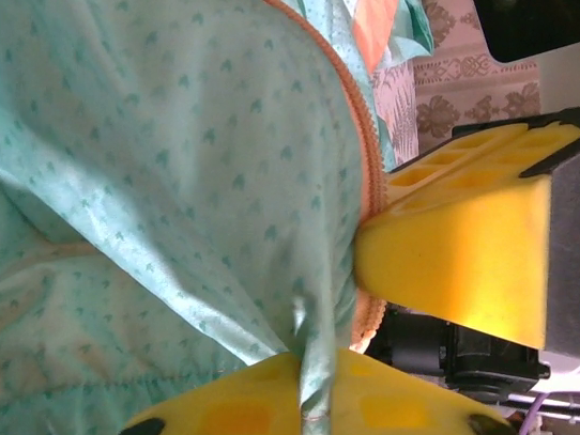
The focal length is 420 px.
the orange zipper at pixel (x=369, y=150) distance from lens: 3.5 inches
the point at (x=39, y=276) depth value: 4.8 inches
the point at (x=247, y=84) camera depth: 3.2 inches
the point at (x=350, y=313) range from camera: 3.5 inches
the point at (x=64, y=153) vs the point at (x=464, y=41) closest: the point at (x=64, y=153)
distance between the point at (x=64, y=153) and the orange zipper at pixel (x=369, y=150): 2.5 inches
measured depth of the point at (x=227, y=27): 3.2 inches
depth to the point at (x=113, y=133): 3.2 inches
